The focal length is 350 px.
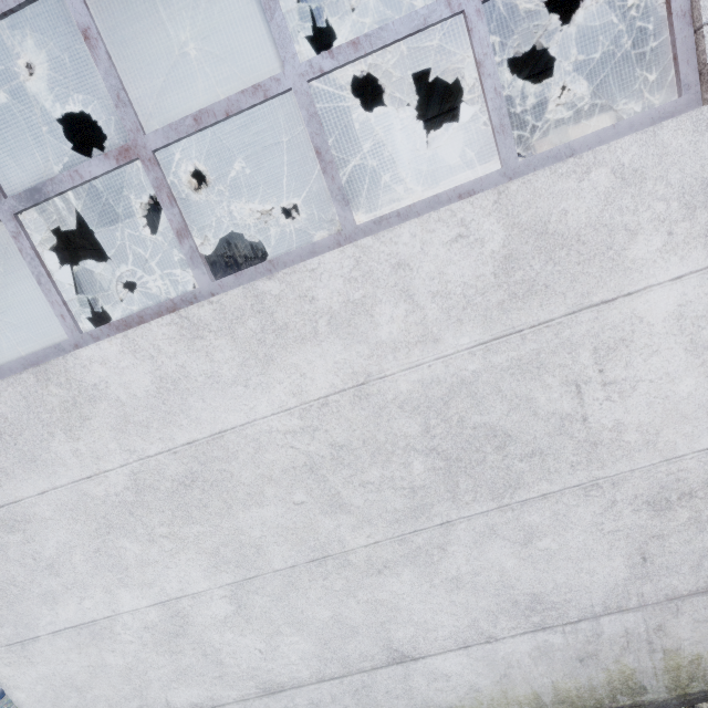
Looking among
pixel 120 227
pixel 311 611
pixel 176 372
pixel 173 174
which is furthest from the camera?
pixel 173 174

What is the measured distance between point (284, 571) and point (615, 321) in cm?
324

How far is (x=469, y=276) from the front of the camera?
7.82ft

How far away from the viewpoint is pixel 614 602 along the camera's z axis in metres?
3.01

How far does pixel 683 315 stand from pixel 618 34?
13779mm

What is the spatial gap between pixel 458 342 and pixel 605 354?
1.03 meters

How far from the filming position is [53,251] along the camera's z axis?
561cm

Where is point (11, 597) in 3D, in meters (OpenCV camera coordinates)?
(-3.12, 2.22, 3.22)

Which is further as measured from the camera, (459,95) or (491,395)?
(459,95)

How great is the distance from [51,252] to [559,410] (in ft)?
23.6

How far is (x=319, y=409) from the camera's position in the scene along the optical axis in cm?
266

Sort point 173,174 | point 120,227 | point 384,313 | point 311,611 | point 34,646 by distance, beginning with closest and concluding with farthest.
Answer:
point 384,313 → point 311,611 → point 34,646 → point 120,227 → point 173,174

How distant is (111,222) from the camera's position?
718 centimetres

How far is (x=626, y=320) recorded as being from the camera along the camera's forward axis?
2.42 m

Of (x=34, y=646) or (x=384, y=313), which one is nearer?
(x=384, y=313)

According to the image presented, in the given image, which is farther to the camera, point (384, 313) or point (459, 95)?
point (459, 95)

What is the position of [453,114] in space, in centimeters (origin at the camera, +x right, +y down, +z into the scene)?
(348, -843, 1245)

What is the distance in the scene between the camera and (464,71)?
9984 millimetres

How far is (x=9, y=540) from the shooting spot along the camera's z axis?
3.06m

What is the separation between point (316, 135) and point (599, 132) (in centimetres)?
176

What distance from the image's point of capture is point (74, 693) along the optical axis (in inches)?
138

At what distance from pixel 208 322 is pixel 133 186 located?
8.12 meters

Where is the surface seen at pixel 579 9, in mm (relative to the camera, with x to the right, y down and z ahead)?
(5768, -8829, 9070)
